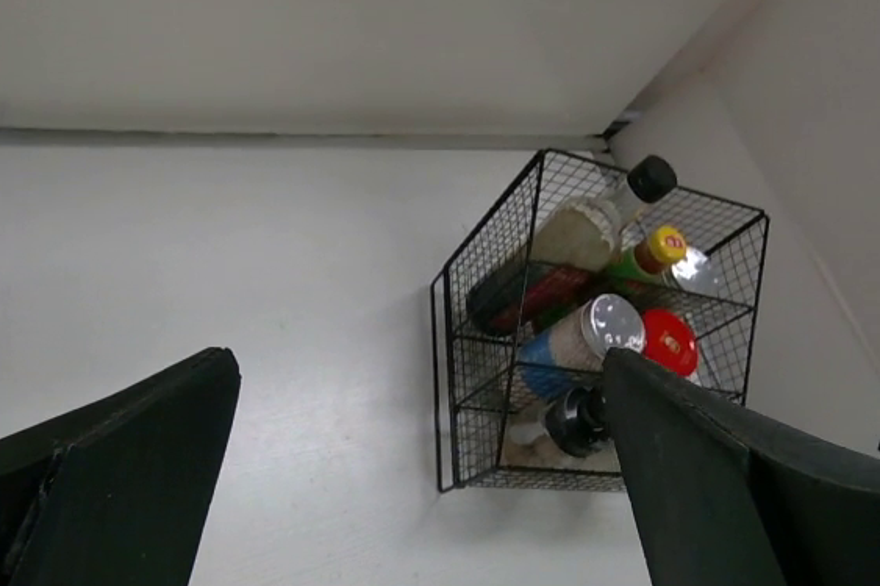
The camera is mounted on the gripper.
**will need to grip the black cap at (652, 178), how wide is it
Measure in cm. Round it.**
About 3 cm, judging by the image.

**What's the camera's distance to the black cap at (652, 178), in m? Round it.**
0.44 m.

